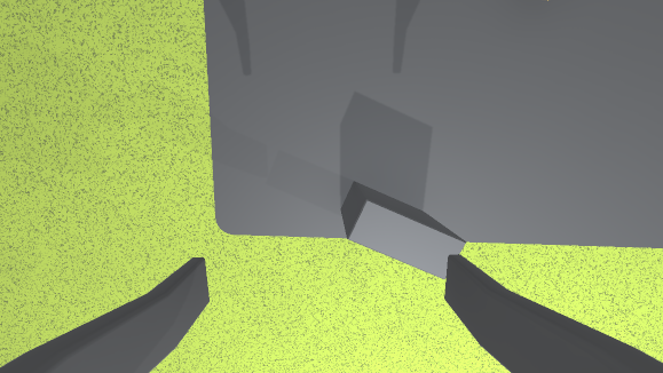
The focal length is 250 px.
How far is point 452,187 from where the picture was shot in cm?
23.6

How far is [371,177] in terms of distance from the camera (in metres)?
0.23

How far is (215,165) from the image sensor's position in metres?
0.23

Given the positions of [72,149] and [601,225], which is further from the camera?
[601,225]

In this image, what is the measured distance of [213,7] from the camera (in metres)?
0.20

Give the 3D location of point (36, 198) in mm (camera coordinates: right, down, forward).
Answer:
(-279, 11, 229)

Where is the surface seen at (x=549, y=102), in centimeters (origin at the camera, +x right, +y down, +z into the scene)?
(18.6, -7.2, 22.5)

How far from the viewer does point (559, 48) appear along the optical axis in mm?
218

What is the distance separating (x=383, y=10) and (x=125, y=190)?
0.28 m

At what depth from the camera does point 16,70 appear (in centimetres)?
21.0

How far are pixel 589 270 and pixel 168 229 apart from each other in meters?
0.41

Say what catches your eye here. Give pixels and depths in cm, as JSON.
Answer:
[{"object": "box", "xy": [399, 230], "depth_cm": 16.2}]

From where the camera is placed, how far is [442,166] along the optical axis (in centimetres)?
23.2

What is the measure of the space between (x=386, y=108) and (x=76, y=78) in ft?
0.88

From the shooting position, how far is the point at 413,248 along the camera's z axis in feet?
0.54

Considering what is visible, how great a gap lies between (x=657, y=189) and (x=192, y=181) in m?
0.42
